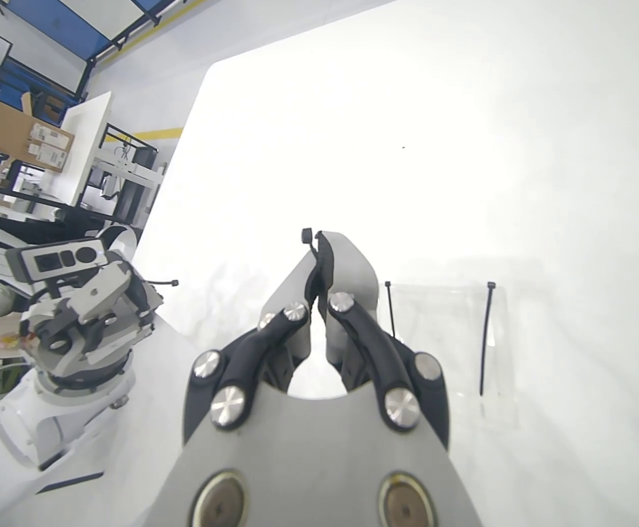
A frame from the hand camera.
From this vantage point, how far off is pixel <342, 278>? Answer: 96 mm
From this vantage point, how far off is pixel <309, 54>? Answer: 364 mm
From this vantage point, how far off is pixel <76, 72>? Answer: 3082 mm
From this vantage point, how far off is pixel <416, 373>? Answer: 69 mm
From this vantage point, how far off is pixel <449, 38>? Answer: 244 mm
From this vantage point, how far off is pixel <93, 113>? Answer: 1183 mm
